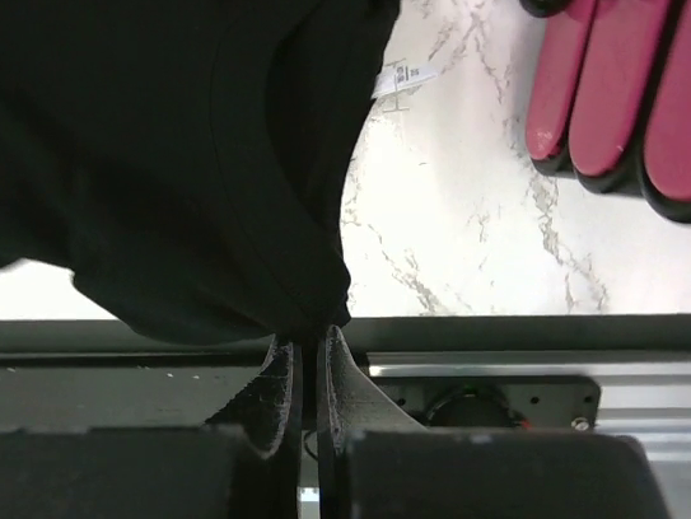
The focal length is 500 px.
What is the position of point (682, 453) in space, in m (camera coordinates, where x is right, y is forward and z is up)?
(0.270, 0.408, -0.156)

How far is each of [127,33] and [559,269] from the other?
30.6 centimetres

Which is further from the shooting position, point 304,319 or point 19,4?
point 19,4

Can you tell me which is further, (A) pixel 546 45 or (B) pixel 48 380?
(B) pixel 48 380

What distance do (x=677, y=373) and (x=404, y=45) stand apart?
1.033ft

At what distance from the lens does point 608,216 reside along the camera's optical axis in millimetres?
347

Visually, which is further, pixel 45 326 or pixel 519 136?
pixel 45 326

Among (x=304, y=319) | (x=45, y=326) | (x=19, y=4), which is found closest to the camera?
(x=304, y=319)

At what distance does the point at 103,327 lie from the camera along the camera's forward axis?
1.182 feet

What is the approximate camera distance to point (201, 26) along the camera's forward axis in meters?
0.228

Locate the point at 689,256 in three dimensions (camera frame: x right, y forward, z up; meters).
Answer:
(0.239, 0.357, 0.002)

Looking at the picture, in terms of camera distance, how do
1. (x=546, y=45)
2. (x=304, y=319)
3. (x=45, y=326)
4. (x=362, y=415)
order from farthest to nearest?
(x=45, y=326)
(x=546, y=45)
(x=304, y=319)
(x=362, y=415)

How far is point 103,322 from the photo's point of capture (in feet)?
1.177

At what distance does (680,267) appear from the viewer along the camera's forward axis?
14.18 inches

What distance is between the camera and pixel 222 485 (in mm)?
33

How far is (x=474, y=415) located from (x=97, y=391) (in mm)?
281

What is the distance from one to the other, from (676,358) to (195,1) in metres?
0.406

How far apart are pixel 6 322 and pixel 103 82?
0.749 ft

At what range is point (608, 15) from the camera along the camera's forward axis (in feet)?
0.762

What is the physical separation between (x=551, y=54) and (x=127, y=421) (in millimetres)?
390

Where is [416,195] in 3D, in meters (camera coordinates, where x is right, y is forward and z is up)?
(0.047, 0.338, 0.043)

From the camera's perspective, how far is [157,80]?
0.231m

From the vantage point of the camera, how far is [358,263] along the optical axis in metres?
0.351
